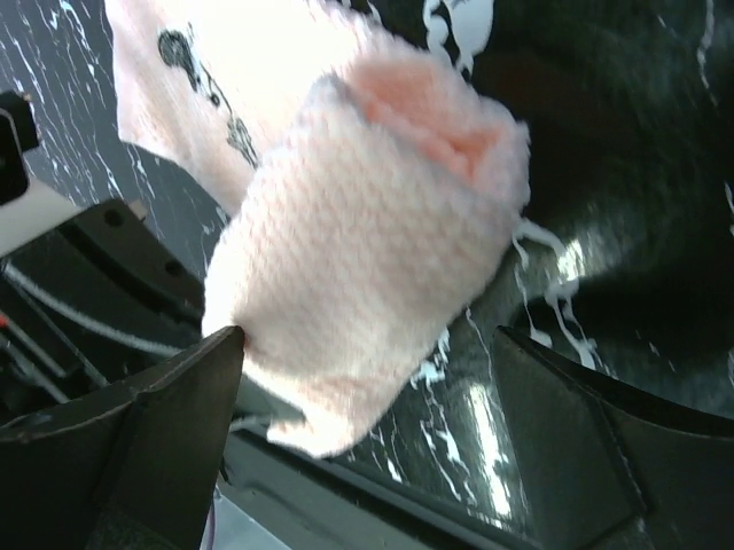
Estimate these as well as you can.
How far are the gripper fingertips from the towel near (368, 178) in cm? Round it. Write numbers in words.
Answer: six centimetres
